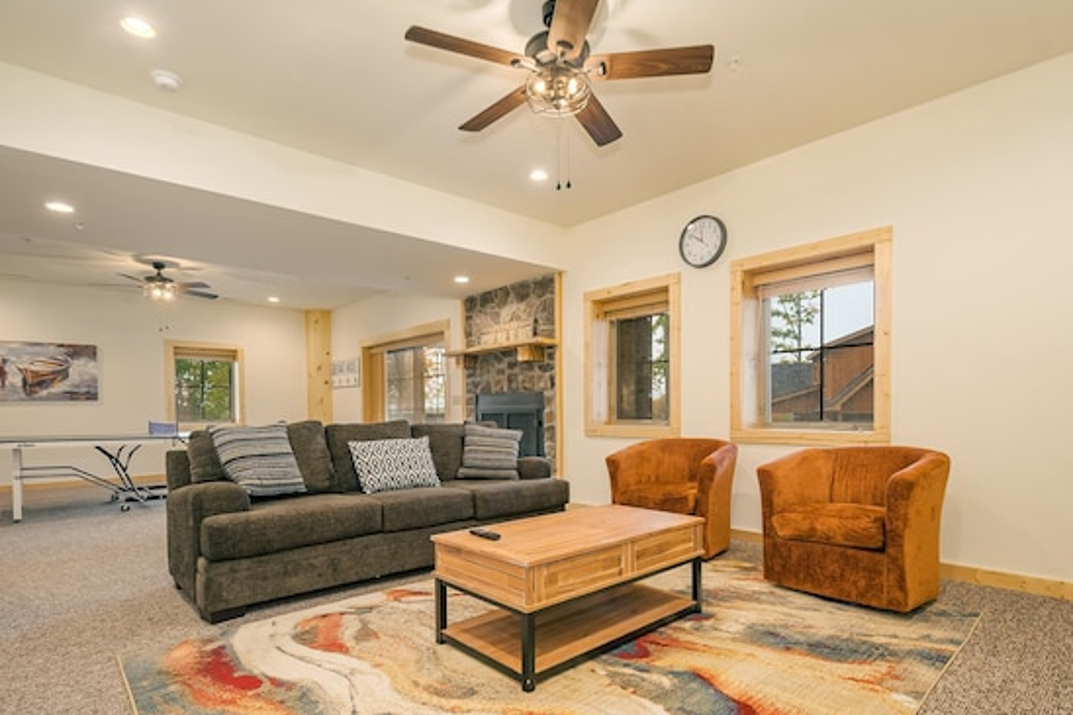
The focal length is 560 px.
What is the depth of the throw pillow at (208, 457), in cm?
325.1
